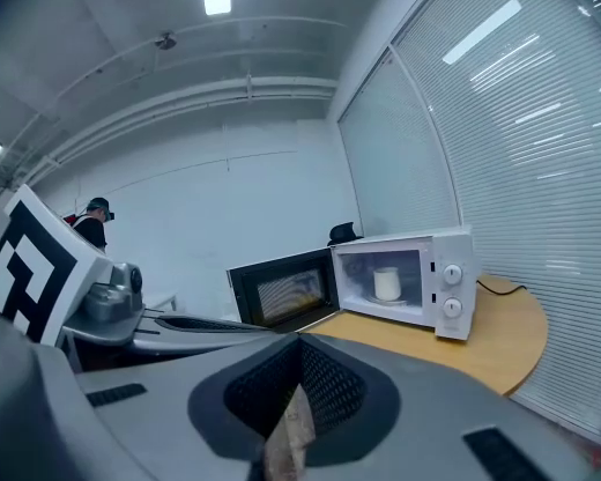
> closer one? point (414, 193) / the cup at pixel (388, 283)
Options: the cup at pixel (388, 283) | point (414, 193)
the cup at pixel (388, 283)
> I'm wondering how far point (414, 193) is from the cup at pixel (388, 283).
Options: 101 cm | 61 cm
101 cm
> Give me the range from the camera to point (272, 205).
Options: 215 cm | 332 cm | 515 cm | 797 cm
215 cm
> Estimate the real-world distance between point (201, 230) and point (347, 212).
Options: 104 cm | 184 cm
184 cm
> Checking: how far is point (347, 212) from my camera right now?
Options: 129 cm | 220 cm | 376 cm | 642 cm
220 cm
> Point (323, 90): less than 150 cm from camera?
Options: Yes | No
No
